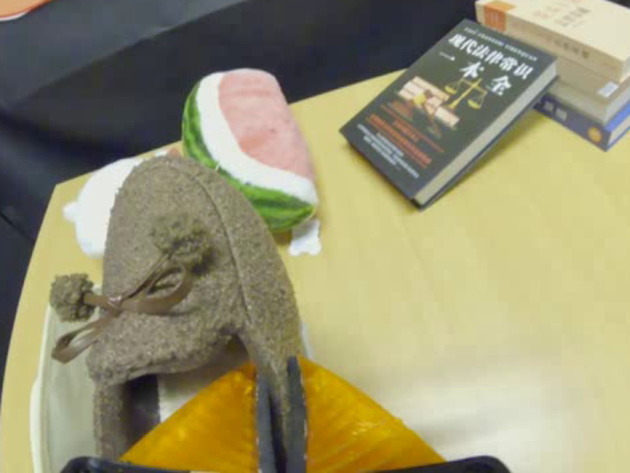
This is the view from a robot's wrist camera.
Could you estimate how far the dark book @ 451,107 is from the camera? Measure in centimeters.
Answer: 49.8 cm
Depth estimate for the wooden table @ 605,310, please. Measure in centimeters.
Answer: 34.9 cm
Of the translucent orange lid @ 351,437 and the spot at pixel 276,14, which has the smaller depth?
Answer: the translucent orange lid @ 351,437
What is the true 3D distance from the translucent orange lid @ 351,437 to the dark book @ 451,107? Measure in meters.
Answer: 0.493 m
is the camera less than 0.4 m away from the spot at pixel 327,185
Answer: no
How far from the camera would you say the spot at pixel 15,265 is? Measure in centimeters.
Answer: 85.9 cm
